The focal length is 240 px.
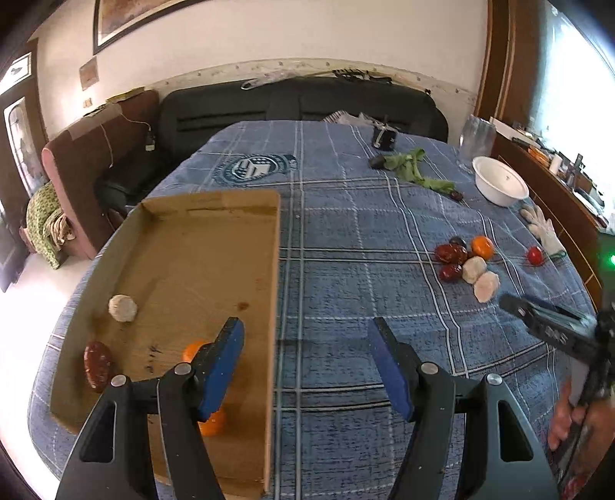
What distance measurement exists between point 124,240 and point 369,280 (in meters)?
0.298

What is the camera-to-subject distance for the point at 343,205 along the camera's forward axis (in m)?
0.315

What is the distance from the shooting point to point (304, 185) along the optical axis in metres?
0.348

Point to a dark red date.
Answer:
[98,365]

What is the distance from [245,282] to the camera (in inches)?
8.87

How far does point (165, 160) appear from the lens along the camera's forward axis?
119.3 cm

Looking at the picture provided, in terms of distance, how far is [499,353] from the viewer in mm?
168

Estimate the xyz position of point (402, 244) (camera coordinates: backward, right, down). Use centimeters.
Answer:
(-27.4, 11.7, -1.8)

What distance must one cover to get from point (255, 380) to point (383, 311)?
5.10 inches

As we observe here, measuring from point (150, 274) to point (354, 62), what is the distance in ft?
5.078

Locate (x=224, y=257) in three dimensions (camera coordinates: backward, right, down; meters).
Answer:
(-0.247, -0.090, -0.002)

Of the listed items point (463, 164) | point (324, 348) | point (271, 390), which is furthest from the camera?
point (463, 164)

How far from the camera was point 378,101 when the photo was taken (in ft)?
3.466

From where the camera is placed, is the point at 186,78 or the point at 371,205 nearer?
the point at 371,205

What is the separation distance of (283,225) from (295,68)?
55.44 inches

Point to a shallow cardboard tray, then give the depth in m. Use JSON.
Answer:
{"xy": [215, 246], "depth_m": 0.256}

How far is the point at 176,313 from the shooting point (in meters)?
0.195

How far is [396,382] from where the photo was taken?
7.5 cm

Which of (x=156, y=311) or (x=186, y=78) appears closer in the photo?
(x=156, y=311)
